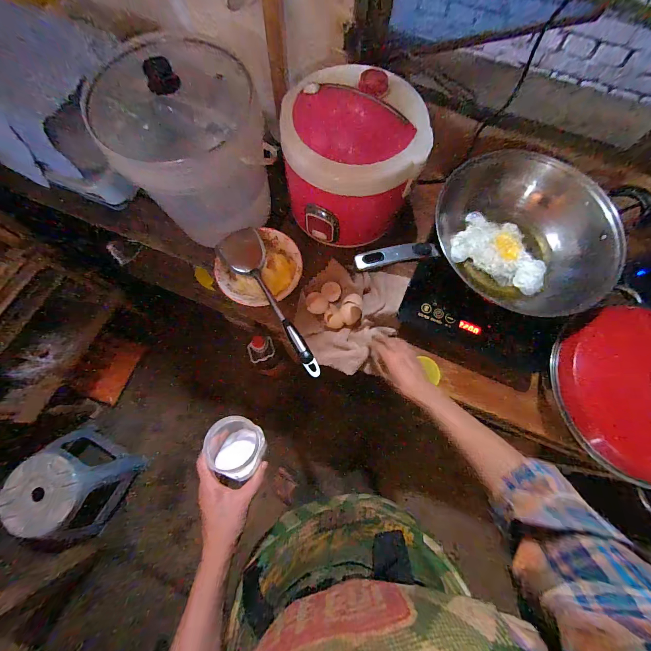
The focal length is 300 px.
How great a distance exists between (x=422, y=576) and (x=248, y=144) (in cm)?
73.9

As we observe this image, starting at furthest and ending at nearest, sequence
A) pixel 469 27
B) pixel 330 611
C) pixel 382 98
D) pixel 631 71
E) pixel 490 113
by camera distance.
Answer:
pixel 631 71, pixel 490 113, pixel 469 27, pixel 382 98, pixel 330 611

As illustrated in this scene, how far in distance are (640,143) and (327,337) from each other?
73.6 cm

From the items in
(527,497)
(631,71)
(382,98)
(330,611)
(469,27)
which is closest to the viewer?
(330,611)

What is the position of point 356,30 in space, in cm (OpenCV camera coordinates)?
(5.9, -55.7, 56.2)

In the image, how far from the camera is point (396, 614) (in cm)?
20.4

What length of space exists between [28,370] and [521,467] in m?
0.501

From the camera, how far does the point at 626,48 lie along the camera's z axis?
119.5 cm

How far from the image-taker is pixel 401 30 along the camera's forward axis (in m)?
0.556

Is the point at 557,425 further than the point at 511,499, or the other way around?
the point at 557,425

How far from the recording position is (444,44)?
0.562 meters

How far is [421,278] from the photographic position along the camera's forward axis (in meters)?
0.606

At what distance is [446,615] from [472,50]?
820 millimetres

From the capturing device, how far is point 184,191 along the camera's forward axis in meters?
0.547

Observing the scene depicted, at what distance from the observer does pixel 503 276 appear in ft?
1.917

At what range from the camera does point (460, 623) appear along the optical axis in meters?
0.194

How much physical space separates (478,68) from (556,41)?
4.006ft

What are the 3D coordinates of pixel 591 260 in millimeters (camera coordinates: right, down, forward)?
(500, -123, 557)

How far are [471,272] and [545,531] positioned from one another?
17.48 inches

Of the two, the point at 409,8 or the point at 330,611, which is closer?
the point at 330,611

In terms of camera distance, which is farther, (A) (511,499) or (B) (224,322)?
(B) (224,322)

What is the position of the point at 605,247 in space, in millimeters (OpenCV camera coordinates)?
(514, -143, 544)

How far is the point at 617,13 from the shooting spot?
1.176 meters
